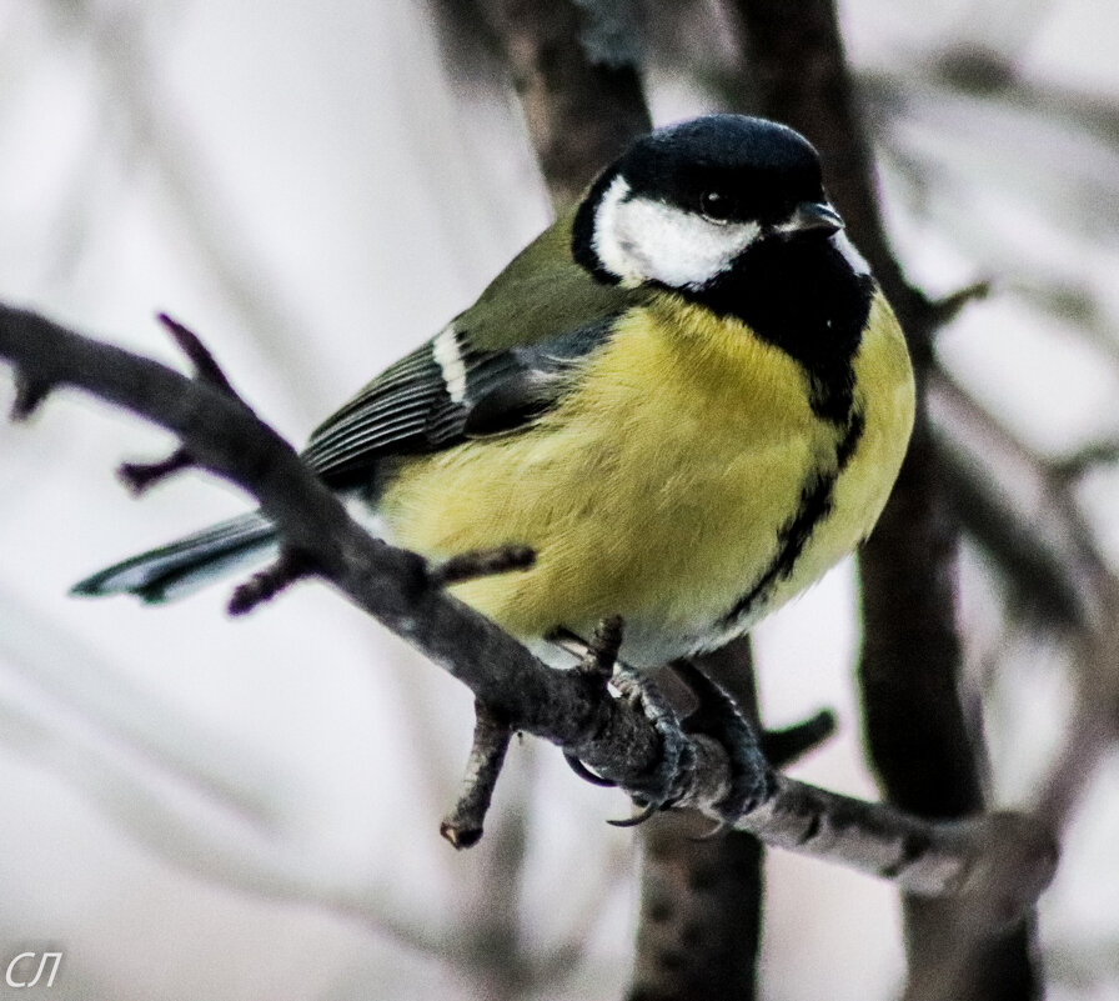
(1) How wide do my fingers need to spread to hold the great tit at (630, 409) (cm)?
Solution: approximately 6.2 cm
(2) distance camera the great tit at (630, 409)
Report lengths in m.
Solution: approximately 0.291 m
